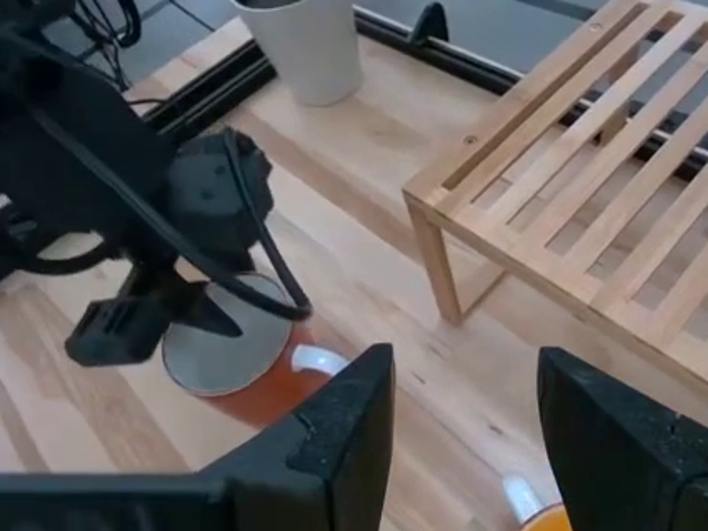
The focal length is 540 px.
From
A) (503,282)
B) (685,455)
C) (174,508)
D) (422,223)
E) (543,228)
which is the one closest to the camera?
(174,508)

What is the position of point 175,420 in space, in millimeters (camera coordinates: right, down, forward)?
(-155, 137, 493)

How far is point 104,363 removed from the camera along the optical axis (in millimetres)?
310

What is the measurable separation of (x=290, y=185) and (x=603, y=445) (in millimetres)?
575

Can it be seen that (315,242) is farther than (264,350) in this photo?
Yes

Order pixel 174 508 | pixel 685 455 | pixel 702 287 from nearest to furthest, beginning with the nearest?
1. pixel 174 508
2. pixel 685 455
3. pixel 702 287

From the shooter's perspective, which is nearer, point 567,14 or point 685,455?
point 685,455

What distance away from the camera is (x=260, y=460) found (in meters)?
0.063

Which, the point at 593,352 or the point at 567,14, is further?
the point at 567,14

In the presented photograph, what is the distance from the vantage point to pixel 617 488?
67 mm

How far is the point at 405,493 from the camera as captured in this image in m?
0.398

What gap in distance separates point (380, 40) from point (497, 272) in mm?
411

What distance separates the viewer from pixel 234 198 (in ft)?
1.002

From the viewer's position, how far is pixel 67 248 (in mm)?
663

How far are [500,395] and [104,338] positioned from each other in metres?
0.282

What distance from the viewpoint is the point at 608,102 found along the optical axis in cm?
32.9

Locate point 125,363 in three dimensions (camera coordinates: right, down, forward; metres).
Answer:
(-0.122, 0.053, 0.306)

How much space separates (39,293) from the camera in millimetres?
634

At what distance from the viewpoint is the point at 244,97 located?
0.742 metres

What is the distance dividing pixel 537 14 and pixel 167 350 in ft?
7.698

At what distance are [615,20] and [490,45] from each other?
1990mm

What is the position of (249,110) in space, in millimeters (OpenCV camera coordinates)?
(-133, -201, 724)

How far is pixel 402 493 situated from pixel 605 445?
0.360m
